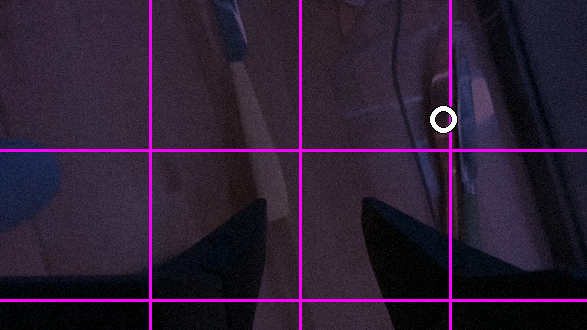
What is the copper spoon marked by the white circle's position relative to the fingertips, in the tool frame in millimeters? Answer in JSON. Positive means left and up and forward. {"left_mm": -109, "up_mm": 6, "forward_mm": 137}
